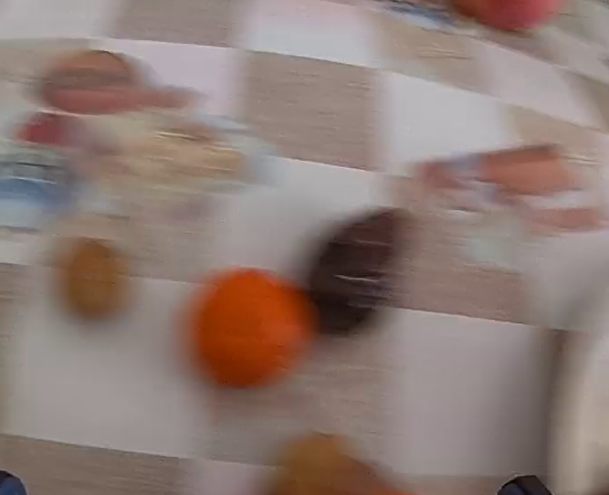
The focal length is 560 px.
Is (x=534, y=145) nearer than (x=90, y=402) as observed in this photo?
No

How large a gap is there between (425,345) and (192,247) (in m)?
0.09

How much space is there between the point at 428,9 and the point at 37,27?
8.81 inches

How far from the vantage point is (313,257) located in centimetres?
17.5

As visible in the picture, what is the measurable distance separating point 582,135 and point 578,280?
9.4 centimetres

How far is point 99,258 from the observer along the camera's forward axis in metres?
0.17

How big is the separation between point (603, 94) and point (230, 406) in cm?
29.5

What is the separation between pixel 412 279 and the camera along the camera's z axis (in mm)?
213

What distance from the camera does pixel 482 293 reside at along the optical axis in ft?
0.71

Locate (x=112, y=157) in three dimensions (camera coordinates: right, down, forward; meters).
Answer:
(-0.076, -0.037, 0.213)

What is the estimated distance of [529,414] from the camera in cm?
19.4

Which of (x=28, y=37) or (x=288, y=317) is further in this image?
(x=28, y=37)

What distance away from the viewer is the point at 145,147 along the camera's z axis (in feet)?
0.72

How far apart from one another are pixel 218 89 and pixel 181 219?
0.232 feet

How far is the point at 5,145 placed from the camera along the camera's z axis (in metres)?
0.21

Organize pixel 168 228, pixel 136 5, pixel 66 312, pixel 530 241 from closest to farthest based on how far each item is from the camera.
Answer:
1. pixel 66 312
2. pixel 168 228
3. pixel 530 241
4. pixel 136 5

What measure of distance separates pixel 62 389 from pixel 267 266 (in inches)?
3.30

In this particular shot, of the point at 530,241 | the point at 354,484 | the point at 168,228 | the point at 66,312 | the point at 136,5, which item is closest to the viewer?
the point at 354,484

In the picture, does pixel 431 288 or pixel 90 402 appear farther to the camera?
pixel 431 288

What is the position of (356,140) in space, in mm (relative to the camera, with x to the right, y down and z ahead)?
(23, -47, 241)

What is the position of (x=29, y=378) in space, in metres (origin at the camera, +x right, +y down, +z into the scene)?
(-0.088, 0.041, 0.162)

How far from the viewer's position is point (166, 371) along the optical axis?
17.4cm

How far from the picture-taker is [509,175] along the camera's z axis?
0.25m
